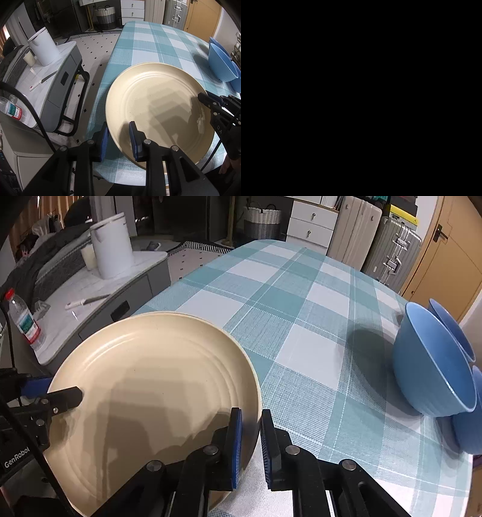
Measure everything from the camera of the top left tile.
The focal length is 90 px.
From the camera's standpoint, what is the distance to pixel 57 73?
1.211 feet

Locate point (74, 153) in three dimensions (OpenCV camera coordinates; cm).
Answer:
(-3.8, 4.6, 6.2)

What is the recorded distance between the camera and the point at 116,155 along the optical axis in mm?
134

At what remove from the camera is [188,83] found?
157 mm

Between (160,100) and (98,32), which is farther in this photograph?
(98,32)

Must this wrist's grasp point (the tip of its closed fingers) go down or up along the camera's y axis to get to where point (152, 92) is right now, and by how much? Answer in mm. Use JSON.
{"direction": "up", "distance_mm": 50}

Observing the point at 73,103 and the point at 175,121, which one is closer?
the point at 175,121

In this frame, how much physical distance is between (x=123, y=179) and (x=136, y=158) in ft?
0.320

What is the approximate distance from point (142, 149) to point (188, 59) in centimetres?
32.5

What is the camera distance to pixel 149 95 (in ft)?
0.533

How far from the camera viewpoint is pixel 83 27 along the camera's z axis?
122.4 cm

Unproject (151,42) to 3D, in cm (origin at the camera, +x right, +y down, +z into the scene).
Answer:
(11.0, -19.9, 26.4)

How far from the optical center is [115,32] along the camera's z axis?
1178 mm

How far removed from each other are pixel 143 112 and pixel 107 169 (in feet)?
0.383

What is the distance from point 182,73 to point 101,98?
18.1 centimetres

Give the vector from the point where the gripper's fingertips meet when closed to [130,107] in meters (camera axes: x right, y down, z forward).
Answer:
(0.019, -0.023, 0.021)

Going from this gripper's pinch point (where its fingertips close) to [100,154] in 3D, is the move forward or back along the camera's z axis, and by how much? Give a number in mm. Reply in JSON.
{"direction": "back", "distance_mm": 66}

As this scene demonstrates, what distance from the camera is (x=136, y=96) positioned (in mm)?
161

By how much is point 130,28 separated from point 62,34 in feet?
6.028

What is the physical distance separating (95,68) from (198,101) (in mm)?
841

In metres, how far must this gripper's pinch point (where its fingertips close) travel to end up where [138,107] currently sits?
0.045

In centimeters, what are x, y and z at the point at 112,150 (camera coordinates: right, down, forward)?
(-1.1, 8.3, 13.8)

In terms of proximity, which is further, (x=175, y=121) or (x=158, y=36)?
(x=158, y=36)

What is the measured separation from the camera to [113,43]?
39.66 inches

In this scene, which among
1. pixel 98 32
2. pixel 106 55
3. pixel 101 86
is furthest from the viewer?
pixel 98 32

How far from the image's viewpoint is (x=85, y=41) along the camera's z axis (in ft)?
3.669

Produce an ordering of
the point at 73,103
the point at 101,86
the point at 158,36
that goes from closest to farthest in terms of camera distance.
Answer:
the point at 101,86
the point at 158,36
the point at 73,103
